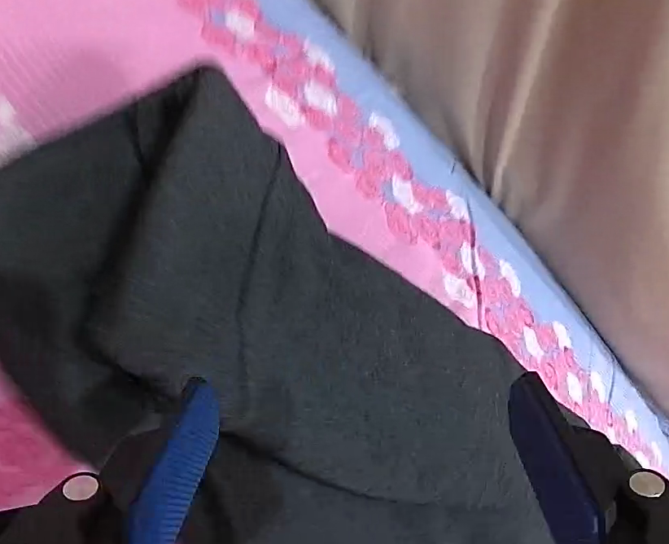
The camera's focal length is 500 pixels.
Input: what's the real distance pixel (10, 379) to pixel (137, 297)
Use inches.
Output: 2.2 in
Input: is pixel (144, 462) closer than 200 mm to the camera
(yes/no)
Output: yes
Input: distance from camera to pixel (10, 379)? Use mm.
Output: 141 mm
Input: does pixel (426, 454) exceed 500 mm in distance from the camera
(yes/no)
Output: no
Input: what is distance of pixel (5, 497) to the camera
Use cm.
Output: 12.1 cm
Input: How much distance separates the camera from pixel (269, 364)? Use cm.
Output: 20.2 cm
